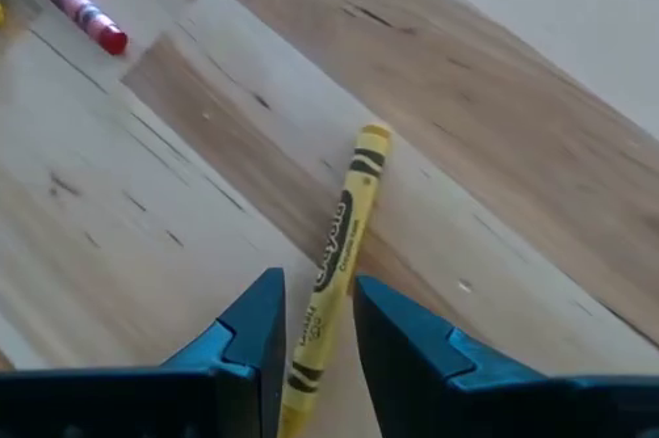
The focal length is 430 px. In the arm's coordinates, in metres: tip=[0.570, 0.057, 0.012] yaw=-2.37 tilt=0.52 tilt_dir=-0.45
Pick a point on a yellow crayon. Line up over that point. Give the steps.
Yellow crayon: at (331, 264)
Going straight down, the gripper lands at: (333, 289)
Offset right in the picture ≈ -0.001 m
Offset up in the picture ≈ 0.006 m
Picture right, in the arm's axes = (cos(yaw), sin(yaw)) = (cos(-2.37), sin(-2.37)) = (-0.717, -0.697)
Picture up, in the arm's axes = (-sin(yaw), cos(yaw)) = (0.697, -0.717)
Move = offset right × picture right + offset up × picture up = -0.001 × (-0.717, -0.697) + 0.006 × (0.697, -0.717) = (0.005, -0.004) m
New position = tip + move = (0.570, 0.057) + (0.005, -0.004) = (0.575, 0.053) m
Length of the move = √(0.005² + (-0.004)²) = 0.006 m
Already lined up (within 0.02 m)? 0.006 < 0.02, so yes
